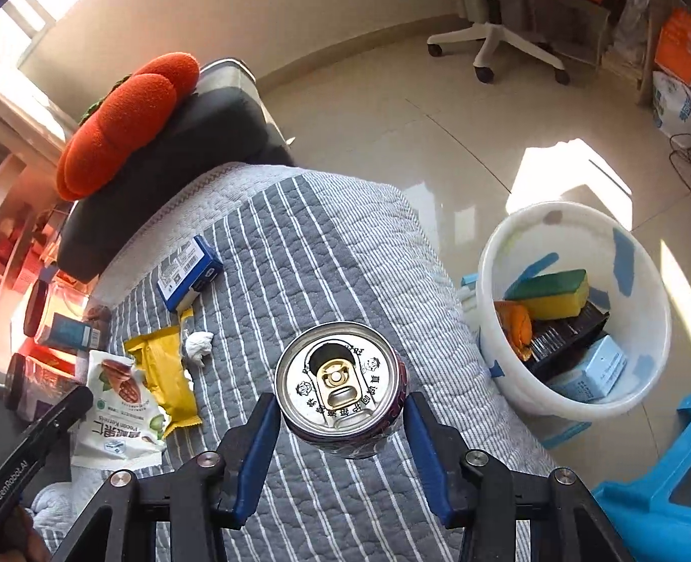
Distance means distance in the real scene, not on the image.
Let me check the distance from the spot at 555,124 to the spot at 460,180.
approximately 411 millimetres
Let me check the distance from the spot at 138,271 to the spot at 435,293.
approximately 458 millimetres
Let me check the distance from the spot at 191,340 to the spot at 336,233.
approximately 200 millimetres
